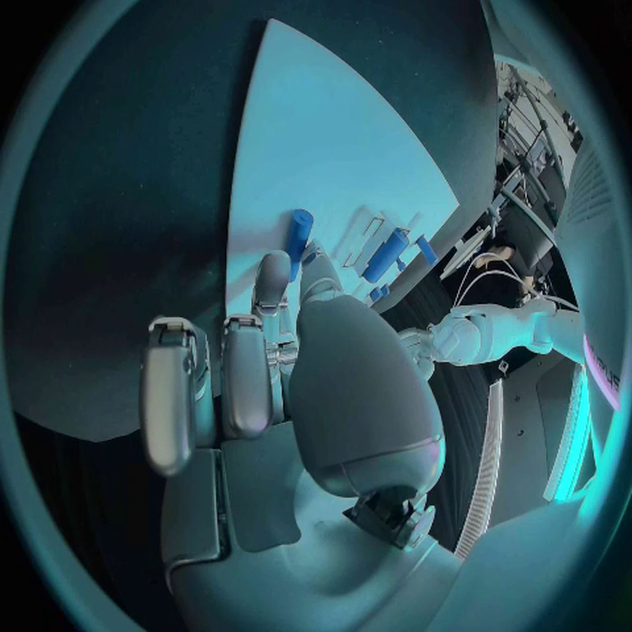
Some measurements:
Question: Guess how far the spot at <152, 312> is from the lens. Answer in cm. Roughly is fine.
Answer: ~10 cm

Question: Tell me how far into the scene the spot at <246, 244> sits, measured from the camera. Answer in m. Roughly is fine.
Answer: ~0.11 m

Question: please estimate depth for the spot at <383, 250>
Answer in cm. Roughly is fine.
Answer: ~17 cm

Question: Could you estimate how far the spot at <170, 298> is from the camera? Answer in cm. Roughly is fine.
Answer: ~11 cm

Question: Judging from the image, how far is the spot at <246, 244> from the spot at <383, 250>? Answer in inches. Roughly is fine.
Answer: ~5 in

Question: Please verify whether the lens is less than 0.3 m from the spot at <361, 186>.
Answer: yes

